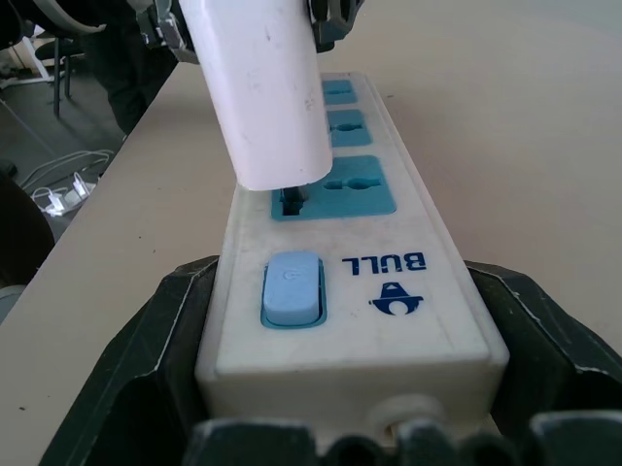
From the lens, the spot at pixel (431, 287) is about 7 cm away.
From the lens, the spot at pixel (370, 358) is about 6 cm away.
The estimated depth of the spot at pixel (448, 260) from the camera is 8 cm.
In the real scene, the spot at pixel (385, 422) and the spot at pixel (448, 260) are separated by 3 cm, point to point.
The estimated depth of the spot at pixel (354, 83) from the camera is 17 cm.
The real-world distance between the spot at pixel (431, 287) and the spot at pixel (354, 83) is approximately 13 cm.
